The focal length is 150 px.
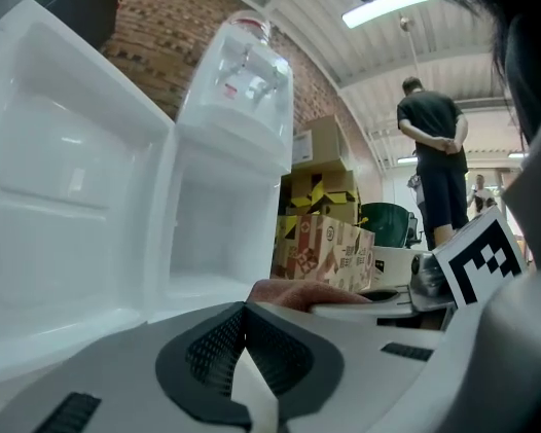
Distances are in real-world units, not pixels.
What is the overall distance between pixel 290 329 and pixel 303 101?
1.635 metres

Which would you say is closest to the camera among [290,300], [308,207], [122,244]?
[290,300]

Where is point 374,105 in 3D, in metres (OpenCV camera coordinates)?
(1.865, -1.941, 2.198)

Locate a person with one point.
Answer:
(435, 157)

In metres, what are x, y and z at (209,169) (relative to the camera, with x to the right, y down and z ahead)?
(-0.146, -0.117, 0.350)

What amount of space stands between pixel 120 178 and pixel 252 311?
0.801 ft

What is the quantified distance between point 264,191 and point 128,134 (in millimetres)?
332

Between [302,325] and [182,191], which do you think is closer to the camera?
[302,325]

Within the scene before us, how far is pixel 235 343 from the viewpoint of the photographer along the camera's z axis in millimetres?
80

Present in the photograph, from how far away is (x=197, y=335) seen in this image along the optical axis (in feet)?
0.181

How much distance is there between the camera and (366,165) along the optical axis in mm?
2637

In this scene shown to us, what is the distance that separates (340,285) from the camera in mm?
561

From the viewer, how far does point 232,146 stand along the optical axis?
305mm

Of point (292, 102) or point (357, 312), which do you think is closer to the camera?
point (357, 312)

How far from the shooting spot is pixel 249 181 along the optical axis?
428 mm

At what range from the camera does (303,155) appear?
2.143ft

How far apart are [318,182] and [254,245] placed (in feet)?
1.450

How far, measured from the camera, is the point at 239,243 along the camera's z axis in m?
0.474
